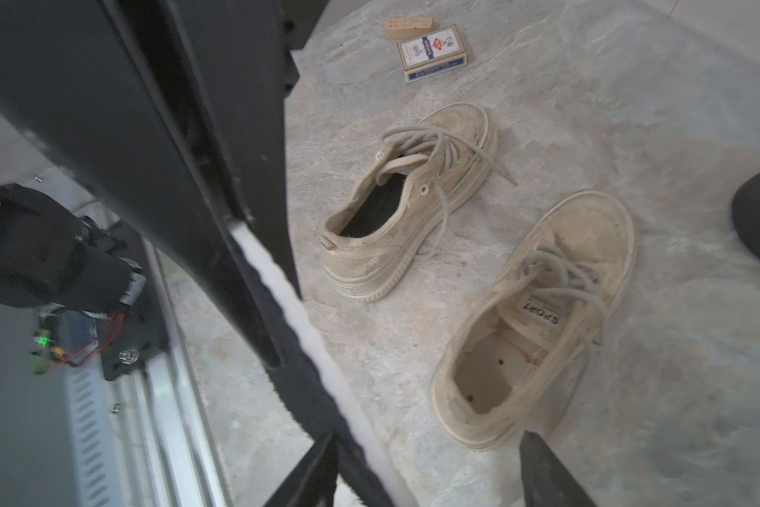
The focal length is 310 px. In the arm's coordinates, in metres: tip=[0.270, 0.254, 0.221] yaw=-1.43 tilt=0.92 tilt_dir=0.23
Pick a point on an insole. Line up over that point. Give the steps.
Insole: pixel (383, 200)
Where the gripper would land: (452, 438)
Gap right in the image ≈ -0.065 m
Gap up in the image ≈ 0.197 m
Image right, in the arm's axes = (cos(yaw), sin(yaw)) = (cos(-1.43), sin(-1.43)) = (0.140, -0.990)
Image up, in the arm's axes = (-sin(yaw), cos(yaw)) = (0.990, 0.140)
Move = gap right * image right + gap up * image up = -0.065 * (0.140, -0.990) + 0.197 * (0.990, 0.140) = (0.186, 0.092) m
New position = tip + move = (0.270, 0.254) + (0.186, 0.092) = (0.456, 0.346) m
Distance to move = sqrt(0.186^2 + 0.092^2) = 0.208 m
Lined up before the move (within 0.02 m)? 0.208 >= 0.02, so no
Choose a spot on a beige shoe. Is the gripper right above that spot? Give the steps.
Beige shoe: pixel (429, 170)
Where the gripper would land: (452, 438)
Gap right in the image ≈ -0.014 m
Gap up in the image ≈ 0.200 m
Image right, in the arm's axes = (cos(yaw), sin(yaw)) = (cos(-1.43), sin(-1.43)) = (0.140, -0.990)
Image up, in the arm's axes = (-sin(yaw), cos(yaw)) = (0.990, 0.140)
Move = gap right * image right + gap up * image up = -0.014 * (0.140, -0.990) + 0.200 * (0.990, 0.140) = (0.196, 0.042) m
New position = tip + move = (0.270, 0.254) + (0.196, 0.042) = (0.466, 0.296) m
Distance to move = sqrt(0.196^2 + 0.042^2) = 0.200 m
Lined up (within 0.02 m)? 0.200 >= 0.02, so no
